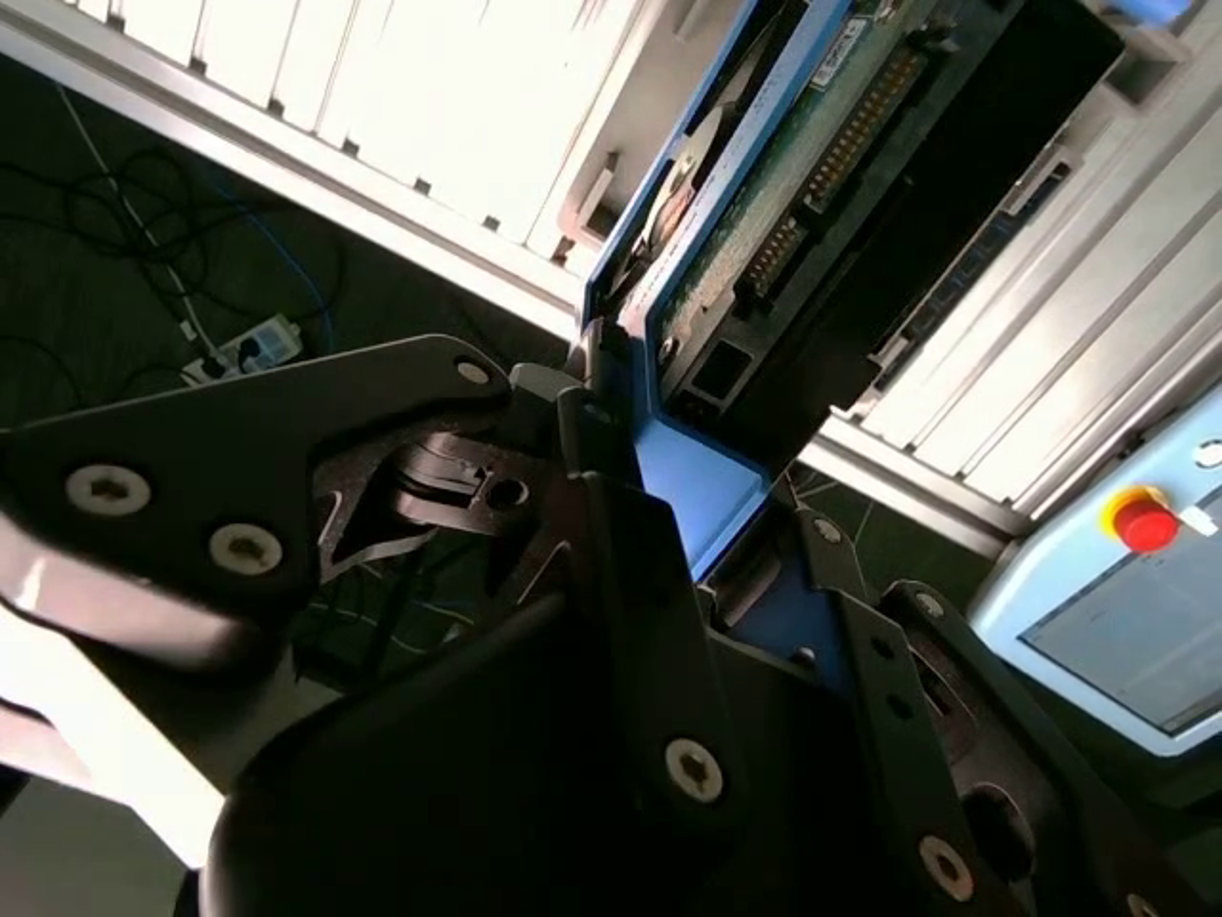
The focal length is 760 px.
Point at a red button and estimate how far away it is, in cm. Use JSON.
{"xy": [1148, 526], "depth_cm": 41.5}
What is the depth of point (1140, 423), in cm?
44.2
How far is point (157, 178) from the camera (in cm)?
120.2
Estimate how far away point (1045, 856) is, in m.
0.09
